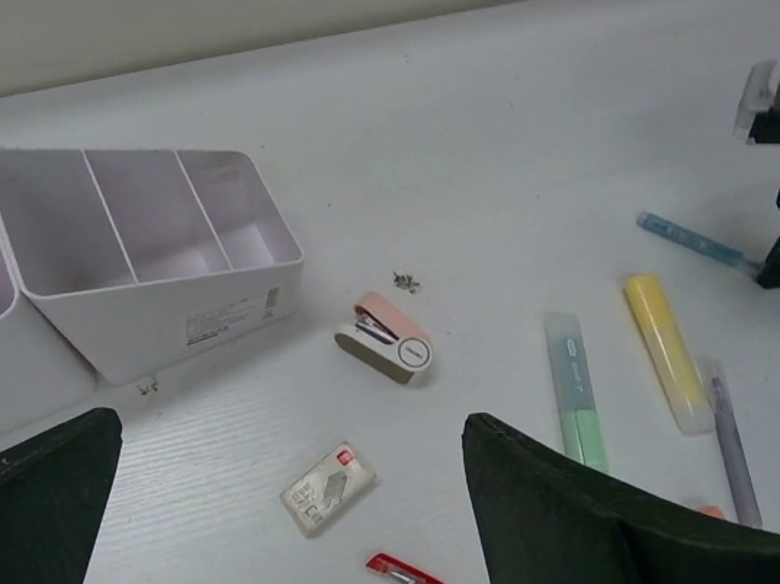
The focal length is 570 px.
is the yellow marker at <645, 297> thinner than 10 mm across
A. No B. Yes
A.
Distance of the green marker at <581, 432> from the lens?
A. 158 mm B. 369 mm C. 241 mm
B.
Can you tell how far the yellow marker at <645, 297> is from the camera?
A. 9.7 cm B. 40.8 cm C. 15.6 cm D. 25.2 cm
B.
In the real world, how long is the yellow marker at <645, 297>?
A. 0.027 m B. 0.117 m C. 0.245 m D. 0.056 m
B.
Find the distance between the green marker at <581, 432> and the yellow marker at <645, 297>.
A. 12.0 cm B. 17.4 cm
A.
